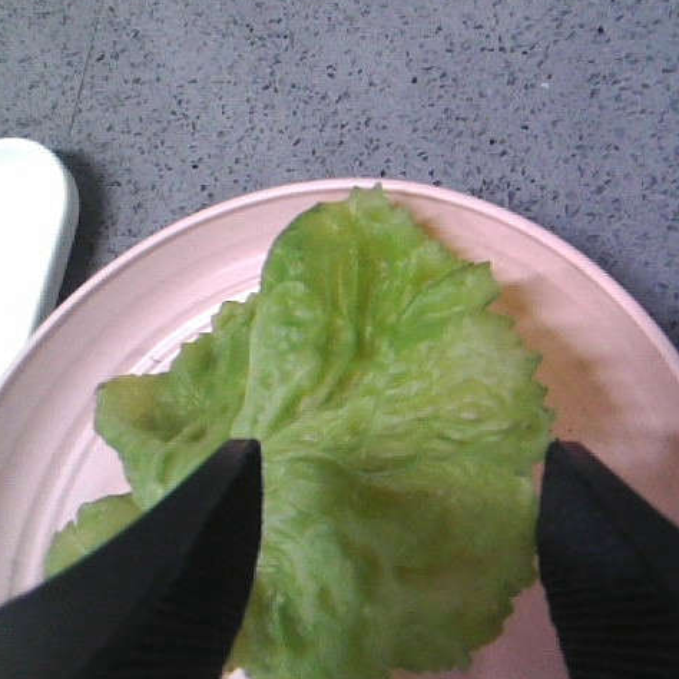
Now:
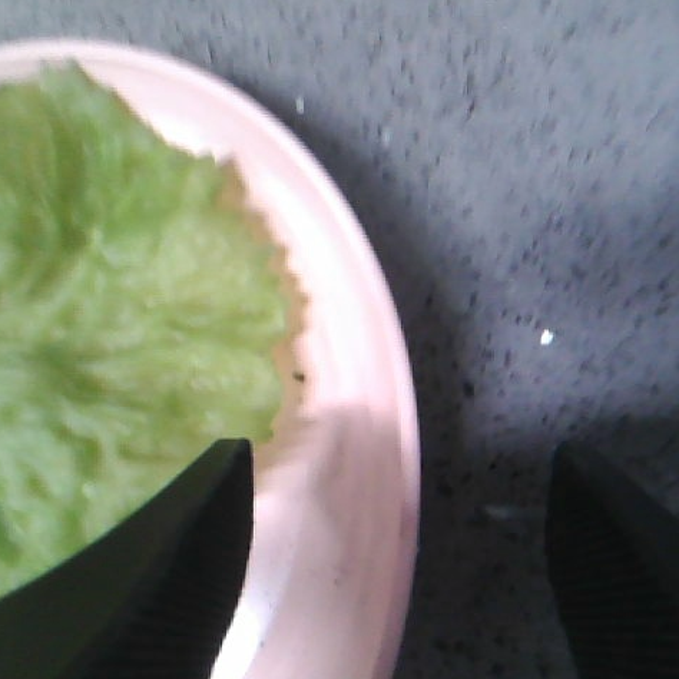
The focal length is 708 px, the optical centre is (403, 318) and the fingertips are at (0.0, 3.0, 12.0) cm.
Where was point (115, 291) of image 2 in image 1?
[396, 400]
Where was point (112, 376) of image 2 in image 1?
[389, 487]
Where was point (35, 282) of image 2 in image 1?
[331, 389]
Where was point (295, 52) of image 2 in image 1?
[594, 208]
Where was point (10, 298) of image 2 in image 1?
[310, 403]
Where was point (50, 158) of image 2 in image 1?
[354, 273]
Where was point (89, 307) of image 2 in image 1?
[374, 415]
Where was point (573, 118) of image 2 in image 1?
out of view
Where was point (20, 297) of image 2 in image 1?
[318, 402]
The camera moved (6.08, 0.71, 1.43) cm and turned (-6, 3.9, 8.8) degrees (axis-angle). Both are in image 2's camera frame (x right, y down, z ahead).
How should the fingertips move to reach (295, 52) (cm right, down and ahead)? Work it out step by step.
Match in image 1: (594, 208)
Lens distortion: small
Corrected for the turn = (594, 208) rotated by (6, -3.9, -8.8) degrees = (522, 108)
Shift in x = 522 − 295 = 227 px
Pixels from centre = 522 − 403 = 119 px
Depth = (focal length × move right − pixels from centre × move ahead) ÷ shift = (708 × 6.08 − 119 × 1.43) ÷ 227 = (4304.64 − 170.17) ÷ 227 = 4134.47 ÷ 227 = 18.2 cm
Right of the camera = (x − centre x) × depth ÷ focal length = (295 − 403) × 18.2 ÷ 708 = -2.8 cm
Down from the camera = (y − centre y) × depth ÷ focal length = (52 − 318) × 18.2 ÷ 708 = -6.8 cm
Offset = (right, down, depth) − fingertips = (-2.8, -6.8, 18.2) − (0.0, 3.0, 12.0) = (-2.8, -9.8, 6.2) cm
If I closed now, would that point be between the fingertips? no
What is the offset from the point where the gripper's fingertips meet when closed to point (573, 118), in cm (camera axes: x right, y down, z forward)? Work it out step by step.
Match in image 1: out of view, so can't triangulate
Depth by eye ≈ 16.3 cm
Right of the camera = (x − centre x) × depth ÷ focal length = (573 − 403) × 16.3 ÷ 708 = 3.9 cm
Down from the camera = (y − centre y) × depth ÷ focal length = (118 − 318) × 16.3 ÷ 708 = -4.6 cm
Offset = (right, down, depth) − fingertips = (3.9, -4.6, 16.3) − (0.0, 3.0, 12.0) = (3.9, -7.6, 4.3) cm
If I closed now, would that point be between the fingertips? no
